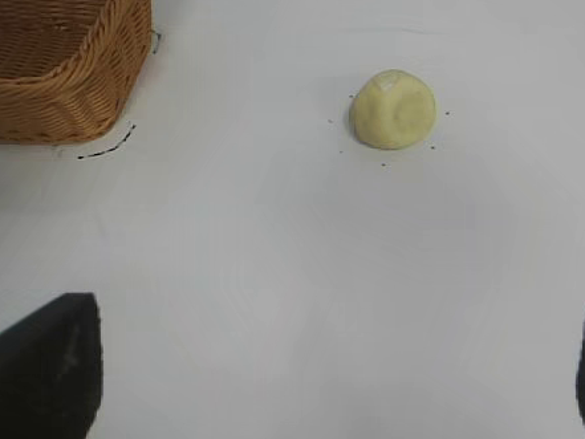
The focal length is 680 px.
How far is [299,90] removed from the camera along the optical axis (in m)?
0.540

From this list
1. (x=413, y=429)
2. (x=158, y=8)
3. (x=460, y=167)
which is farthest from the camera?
(x=158, y=8)

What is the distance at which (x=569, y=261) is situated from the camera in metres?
0.411

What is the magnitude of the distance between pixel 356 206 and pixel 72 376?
0.357 m

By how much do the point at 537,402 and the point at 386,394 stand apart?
0.080m

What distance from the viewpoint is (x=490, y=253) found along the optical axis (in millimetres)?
423

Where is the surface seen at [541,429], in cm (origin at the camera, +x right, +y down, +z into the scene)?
(12.9, 10.8, 35.4)

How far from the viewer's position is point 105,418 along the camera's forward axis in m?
0.395

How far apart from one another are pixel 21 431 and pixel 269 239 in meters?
0.355

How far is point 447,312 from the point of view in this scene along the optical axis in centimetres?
40.2

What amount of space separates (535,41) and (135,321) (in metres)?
0.376

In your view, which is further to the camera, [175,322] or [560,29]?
[560,29]

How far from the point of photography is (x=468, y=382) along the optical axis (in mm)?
374

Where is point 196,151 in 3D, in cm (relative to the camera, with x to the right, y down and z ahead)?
(-7.1, -5.1, 51.3)

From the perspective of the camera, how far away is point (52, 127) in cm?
51.0

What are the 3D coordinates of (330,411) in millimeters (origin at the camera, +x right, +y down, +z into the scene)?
(21, 103, 376)

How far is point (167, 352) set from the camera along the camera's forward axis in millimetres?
414

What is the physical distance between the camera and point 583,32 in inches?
21.23

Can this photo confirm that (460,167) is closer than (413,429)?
No

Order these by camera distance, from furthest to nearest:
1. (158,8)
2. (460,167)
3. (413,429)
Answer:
(158,8) → (460,167) → (413,429)

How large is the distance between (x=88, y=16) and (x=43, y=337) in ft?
1.810

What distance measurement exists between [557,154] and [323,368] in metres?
0.224
